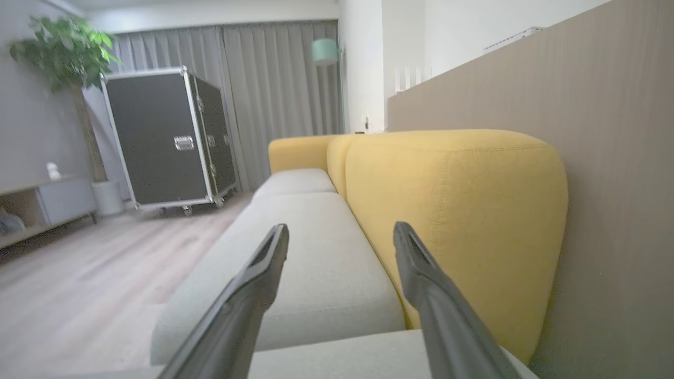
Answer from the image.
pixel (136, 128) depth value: 2.2m
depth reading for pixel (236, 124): 3.3m
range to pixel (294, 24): 3.2m
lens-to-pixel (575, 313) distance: 0.5m
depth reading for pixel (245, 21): 3.0m
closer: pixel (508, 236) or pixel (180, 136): pixel (508, 236)
